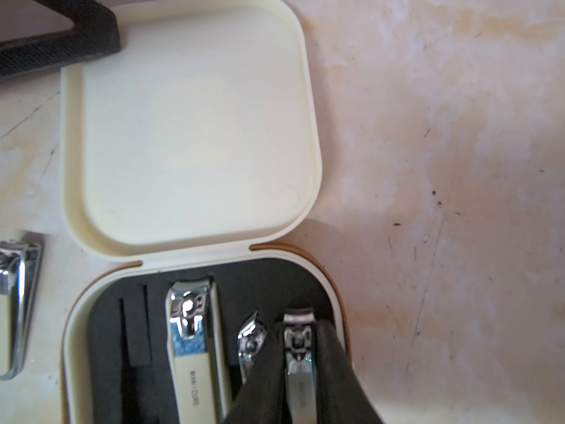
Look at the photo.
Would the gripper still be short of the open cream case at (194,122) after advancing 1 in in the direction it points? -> yep
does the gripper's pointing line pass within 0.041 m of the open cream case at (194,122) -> nope
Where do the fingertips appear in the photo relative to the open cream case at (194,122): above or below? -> below
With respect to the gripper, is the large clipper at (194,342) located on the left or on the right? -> left
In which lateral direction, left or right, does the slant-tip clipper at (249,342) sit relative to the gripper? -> left
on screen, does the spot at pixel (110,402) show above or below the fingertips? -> below
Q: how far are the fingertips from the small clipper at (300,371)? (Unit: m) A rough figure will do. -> 0.01
